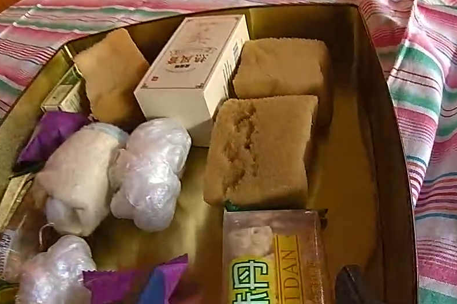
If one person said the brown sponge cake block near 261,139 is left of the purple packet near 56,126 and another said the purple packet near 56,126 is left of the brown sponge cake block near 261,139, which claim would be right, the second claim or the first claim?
The second claim
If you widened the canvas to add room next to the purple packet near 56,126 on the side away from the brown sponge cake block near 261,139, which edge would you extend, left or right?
Left
